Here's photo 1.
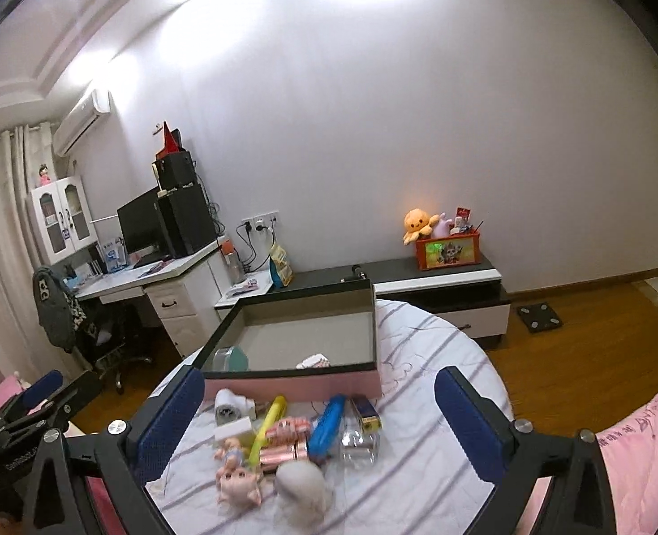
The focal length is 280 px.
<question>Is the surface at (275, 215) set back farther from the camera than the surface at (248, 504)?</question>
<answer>yes</answer>
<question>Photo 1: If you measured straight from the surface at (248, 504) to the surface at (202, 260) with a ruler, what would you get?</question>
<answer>approximately 134.5 centimeters</answer>
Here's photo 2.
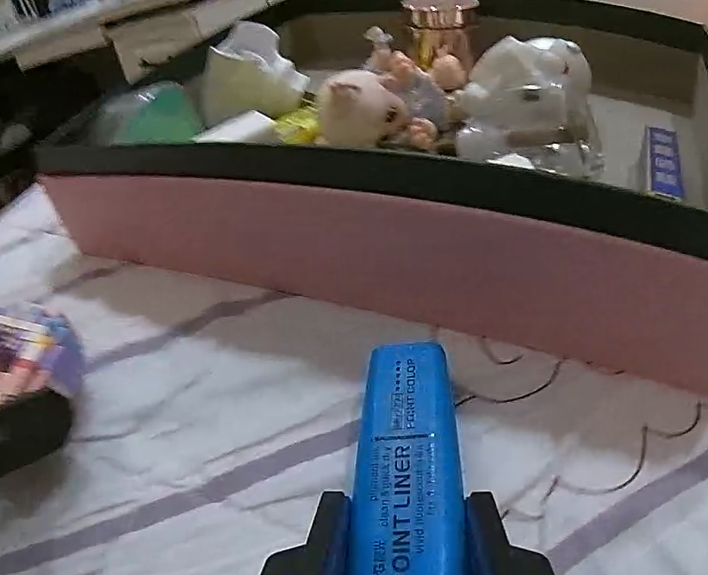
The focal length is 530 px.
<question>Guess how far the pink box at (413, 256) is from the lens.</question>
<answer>approximately 14.9 centimeters</answer>
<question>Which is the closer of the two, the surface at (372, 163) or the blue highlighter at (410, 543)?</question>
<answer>the blue highlighter at (410, 543)</answer>
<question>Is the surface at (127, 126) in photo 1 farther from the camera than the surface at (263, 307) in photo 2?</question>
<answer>yes</answer>
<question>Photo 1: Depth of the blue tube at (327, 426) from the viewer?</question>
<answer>approximately 25.5 centimeters</answer>
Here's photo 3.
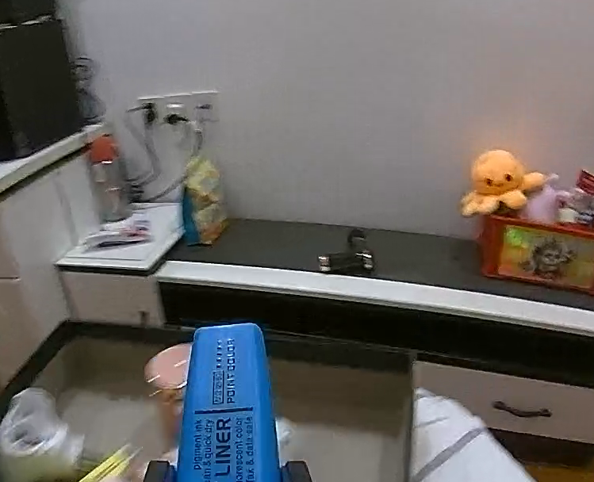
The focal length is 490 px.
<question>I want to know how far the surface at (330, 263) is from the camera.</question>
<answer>approximately 112.3 centimeters</answer>
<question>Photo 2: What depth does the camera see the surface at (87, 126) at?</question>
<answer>approximately 22.8 centimeters</answer>
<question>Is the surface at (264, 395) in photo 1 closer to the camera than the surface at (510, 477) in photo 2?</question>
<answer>no</answer>
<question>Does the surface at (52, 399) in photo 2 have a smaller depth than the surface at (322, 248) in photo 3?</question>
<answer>yes</answer>
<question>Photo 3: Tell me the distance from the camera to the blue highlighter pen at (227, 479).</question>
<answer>approximately 9.4 centimeters</answer>
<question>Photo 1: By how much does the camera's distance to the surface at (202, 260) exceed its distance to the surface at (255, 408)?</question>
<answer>approximately 103.5 centimeters</answer>
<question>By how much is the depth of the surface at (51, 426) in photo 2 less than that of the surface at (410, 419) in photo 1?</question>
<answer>13.8 centimeters</answer>
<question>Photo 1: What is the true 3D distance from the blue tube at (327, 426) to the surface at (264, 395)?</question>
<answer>approximately 11.6 centimeters</answer>
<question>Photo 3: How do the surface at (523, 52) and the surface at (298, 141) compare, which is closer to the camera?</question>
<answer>the surface at (523, 52)</answer>
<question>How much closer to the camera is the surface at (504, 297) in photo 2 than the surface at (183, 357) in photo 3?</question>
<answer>17.0 centimeters</answer>
